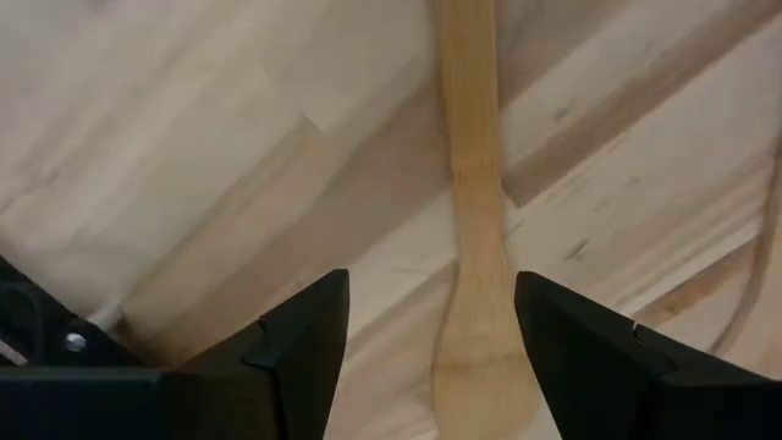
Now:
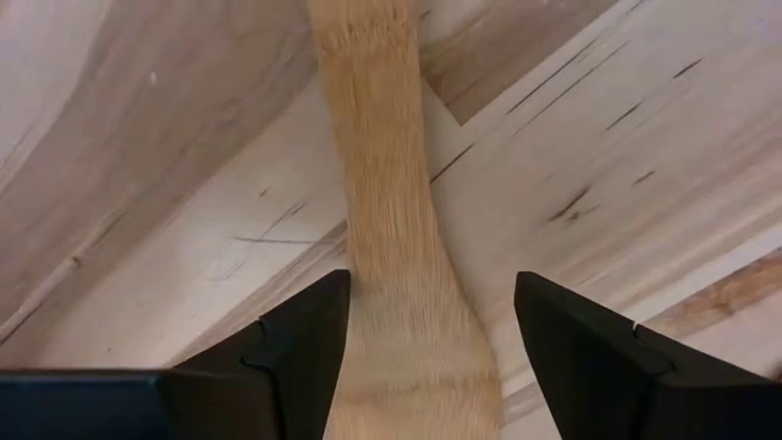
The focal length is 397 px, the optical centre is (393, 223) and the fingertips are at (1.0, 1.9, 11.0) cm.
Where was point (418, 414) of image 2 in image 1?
[490, 382]
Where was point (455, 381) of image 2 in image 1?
[514, 359]
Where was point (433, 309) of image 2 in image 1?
[504, 311]
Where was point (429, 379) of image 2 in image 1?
[498, 357]
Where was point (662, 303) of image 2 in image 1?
[634, 307]
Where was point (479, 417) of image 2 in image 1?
[527, 382]
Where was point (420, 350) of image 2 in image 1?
[495, 336]
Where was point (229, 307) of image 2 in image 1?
[382, 310]
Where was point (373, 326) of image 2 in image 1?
[469, 321]
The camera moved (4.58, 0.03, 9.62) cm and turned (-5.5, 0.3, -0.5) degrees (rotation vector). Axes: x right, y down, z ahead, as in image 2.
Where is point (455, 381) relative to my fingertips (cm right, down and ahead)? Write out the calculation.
In image 1: (514, 359)
Lens distortion: small
Corrected for the turn = (514, 359) rotated by (5.5, -0.3, 0.5) degrees = (507, 318)
Parallax in y = 318 − 381 = -63 px
Pixels from centre = 318 − 223 = 95 px
Depth = (focal length × move down − pixels from centre × move ahead) ÷ parallax = (397 × 0.03 − 95 × 9.62) ÷ (-63) = (11.91 − 913.9) ÷ (-63) = -901.99 ÷ (-63) = 14.3 cm
Right of the camera = (x − centre x) × depth ÷ focal length = (455 − 393) × 14.3 ÷ 397 = 2.2 cm
Down from the camera = (y − centre y) × depth ÷ focal length = (381 − 223) × 14.3 ÷ 397 = 5.7 cm
From the fingertips = (right, down, depth) − fingertips = (2.2, 5.7, 14.3) − (1.0, 1.9, 11.0) = (1.2, 3.8, 3.3) cm
Is that point where the fingertips would close? no
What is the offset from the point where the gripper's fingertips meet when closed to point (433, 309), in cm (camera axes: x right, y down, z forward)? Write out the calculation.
In image 1: (504, 311)
Lens distortion: small
Corrected for the turn = (504, 311) rotated by (5.5, -0.3, 0.5) degrees = (499, 273)
Parallax in x = 499 − 433 = 66 px
Pixels from centre = 499 − 393 = 106 px
Depth = (focal length × move right − pixels from centre × move ahead) ÷ parallax = (397 × 4.58 − 106 × 9.62) ÷ 66 = (1818.26 − 1019.72) ÷ 66 = 798.54 ÷ 66 = 12.1 cm
Right of the camera = (x − centre x) × depth ÷ focal length = (433 − 393) × 12.1 ÷ 397 = 1.2 cm
Down from the camera = (y − centre y) × depth ÷ focal length = (309 − 223) × 12.1 ÷ 397 = 2.6 cm
From the fingertips = (right, down, depth) − fingertips = (1.2, 2.6, 12.1) − (1.0, 1.9, 11.0) = (0.2, 0.7, 1.1) cm
Is that point where the fingertips would close? maybe
